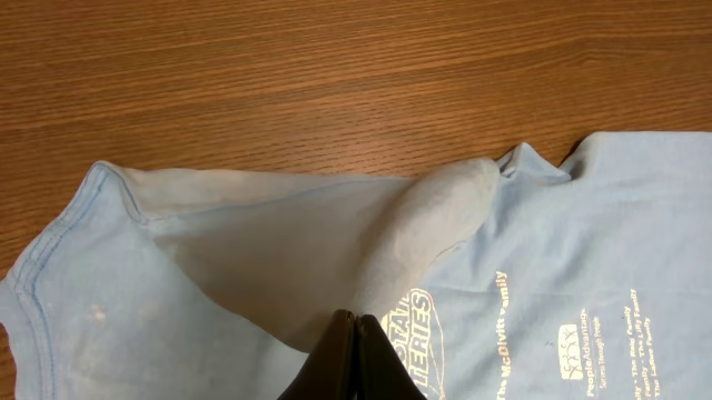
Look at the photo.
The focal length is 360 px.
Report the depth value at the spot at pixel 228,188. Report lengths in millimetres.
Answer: 248 millimetres
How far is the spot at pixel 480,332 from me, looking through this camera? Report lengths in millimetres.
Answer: 266 millimetres
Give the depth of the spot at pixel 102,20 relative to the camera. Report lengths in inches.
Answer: 9.7 inches
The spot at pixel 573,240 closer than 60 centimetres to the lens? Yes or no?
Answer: Yes
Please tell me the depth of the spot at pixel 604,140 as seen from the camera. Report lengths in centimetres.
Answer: 30.3 centimetres
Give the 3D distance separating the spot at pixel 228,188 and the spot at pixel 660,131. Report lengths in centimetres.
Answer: 36.4 centimetres
